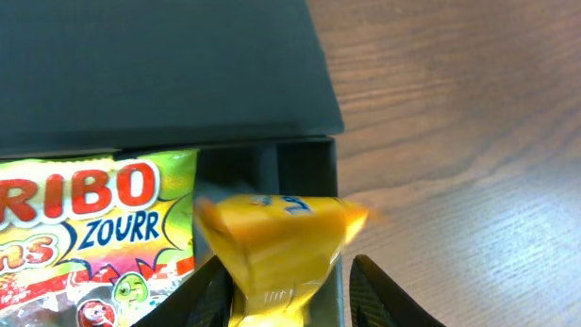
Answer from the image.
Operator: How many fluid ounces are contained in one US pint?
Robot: 16 US fluid ounces
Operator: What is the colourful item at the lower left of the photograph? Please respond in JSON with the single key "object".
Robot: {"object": "Haribo sweets bag"}
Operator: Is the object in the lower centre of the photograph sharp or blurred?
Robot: It is blurred.
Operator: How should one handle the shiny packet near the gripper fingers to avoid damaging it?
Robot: Grip gently, without crushing it.
Operator: Would the Haribo bag seen at (79, 219) be more than 20 centimeters from the camera in this shot? True or false?
Robot: False.
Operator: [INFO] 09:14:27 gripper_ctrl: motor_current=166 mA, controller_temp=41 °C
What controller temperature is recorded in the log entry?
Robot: The recorded controller temperature is 41 °C.
